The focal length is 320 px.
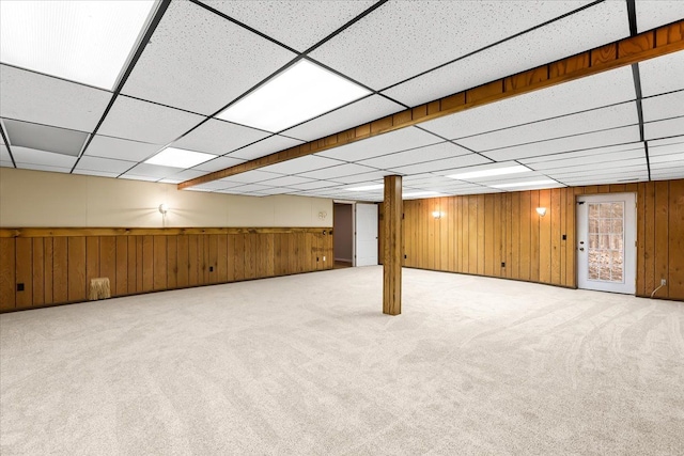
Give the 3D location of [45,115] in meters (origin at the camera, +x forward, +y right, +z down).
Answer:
(2.51, -2.34, -0.88)

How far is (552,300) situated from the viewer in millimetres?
5582

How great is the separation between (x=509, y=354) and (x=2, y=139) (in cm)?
563

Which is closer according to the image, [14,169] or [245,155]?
[245,155]

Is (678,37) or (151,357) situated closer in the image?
(678,37)

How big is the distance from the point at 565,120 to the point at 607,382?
2.21 meters

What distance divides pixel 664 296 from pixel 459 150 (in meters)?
5.51

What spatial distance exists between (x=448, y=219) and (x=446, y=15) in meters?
7.97

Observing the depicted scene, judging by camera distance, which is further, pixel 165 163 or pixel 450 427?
pixel 165 163

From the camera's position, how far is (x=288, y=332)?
392cm

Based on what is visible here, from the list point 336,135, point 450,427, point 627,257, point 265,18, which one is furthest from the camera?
point 627,257

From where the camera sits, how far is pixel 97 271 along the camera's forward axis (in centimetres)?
568

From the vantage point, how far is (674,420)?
2.18m

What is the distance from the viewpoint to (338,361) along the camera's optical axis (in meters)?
3.09

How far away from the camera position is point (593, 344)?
3.53m

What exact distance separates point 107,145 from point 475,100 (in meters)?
3.69

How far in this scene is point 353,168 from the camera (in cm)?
447

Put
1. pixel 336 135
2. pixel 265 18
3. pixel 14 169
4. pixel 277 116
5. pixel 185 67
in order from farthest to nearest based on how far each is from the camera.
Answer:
pixel 14 169 > pixel 336 135 > pixel 277 116 > pixel 185 67 > pixel 265 18

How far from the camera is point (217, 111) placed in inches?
95.3

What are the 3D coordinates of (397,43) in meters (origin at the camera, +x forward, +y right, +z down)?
(1.53, 0.26, -0.89)

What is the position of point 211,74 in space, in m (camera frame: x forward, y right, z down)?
(1.83, -0.75, -0.88)

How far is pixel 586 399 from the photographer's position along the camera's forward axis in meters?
2.43

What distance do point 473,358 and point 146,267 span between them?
19.7 ft
